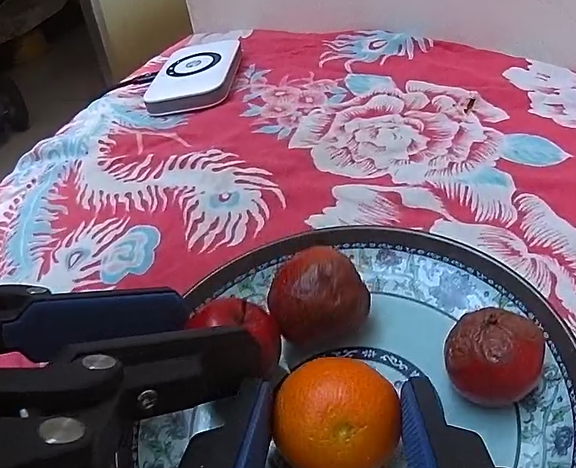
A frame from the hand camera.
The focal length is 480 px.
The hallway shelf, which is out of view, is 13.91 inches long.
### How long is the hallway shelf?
13.91 inches

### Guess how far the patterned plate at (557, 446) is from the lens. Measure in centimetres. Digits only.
11.3

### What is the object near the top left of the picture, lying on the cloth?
It is a small white device with rounded corners and a dark ring on top.

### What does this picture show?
A gripper closes around an orange citrus fruit on a patterned plate with other reddish fruits, on a table covered with a red floral cloth.

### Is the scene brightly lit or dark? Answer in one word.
Bright

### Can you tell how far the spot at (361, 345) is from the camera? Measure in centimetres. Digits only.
15.8

